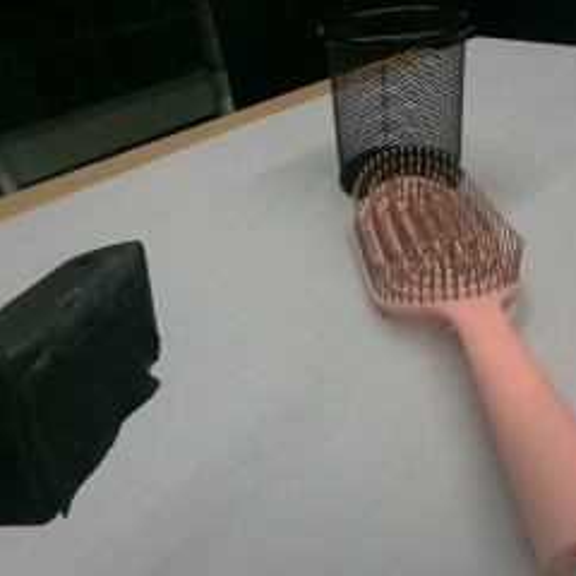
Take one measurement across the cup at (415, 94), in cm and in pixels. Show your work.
Real size ≈ 7.8 cm
Endpoints: (334, 105), (462, 88)
Size in the image = √((462 − 334)² + (105 − 88)²) = 129 px
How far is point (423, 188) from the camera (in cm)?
29.4
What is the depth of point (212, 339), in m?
0.241
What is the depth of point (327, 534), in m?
0.161
